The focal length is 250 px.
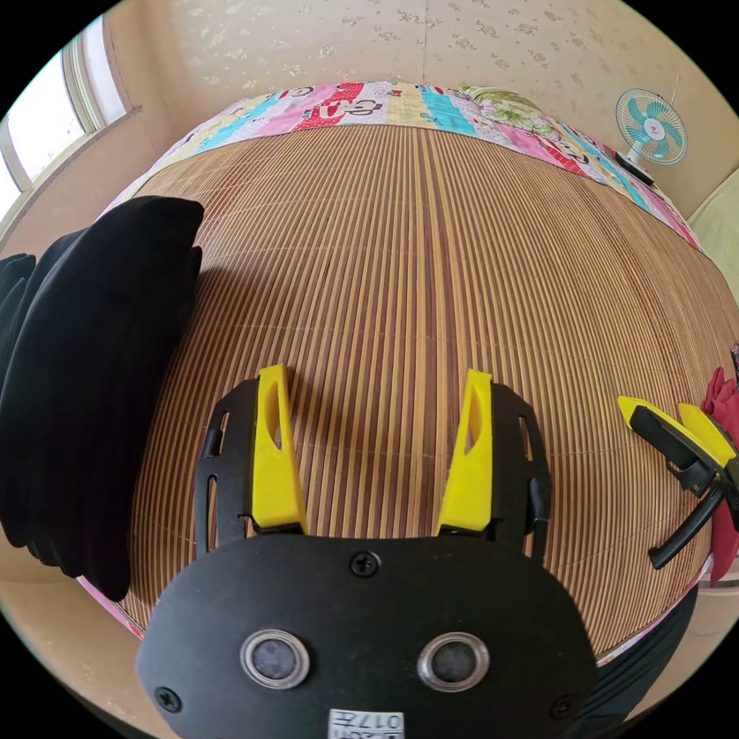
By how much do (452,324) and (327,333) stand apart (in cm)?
8.7

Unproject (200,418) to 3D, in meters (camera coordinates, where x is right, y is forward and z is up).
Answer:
(-0.117, 0.147, -0.034)

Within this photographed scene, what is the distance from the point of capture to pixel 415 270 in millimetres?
184

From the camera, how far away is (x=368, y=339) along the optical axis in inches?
6.42

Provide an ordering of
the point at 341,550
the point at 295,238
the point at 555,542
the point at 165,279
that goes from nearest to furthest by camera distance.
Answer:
the point at 341,550
the point at 555,542
the point at 165,279
the point at 295,238

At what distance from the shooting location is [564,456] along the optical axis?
12.8cm

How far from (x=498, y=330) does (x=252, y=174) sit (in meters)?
0.371

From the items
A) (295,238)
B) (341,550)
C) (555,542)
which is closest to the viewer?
(341,550)

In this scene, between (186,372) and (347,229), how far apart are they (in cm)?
18.1

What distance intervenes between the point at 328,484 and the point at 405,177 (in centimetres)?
31.9

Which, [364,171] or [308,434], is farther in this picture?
[364,171]

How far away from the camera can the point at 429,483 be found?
0.422 feet

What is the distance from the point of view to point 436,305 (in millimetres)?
172

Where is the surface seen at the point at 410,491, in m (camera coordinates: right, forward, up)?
(0.023, 0.128, -0.068)

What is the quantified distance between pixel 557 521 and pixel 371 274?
0.220m

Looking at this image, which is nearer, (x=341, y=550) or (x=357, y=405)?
(x=341, y=550)

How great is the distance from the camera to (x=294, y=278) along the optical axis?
18.6 centimetres

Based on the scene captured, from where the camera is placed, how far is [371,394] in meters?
0.149

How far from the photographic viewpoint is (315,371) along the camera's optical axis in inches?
6.14

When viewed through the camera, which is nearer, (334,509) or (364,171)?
(334,509)

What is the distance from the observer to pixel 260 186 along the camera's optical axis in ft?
0.810

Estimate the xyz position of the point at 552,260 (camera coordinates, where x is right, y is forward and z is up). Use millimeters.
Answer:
(183, 194, 111)

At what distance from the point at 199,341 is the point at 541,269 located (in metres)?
0.305
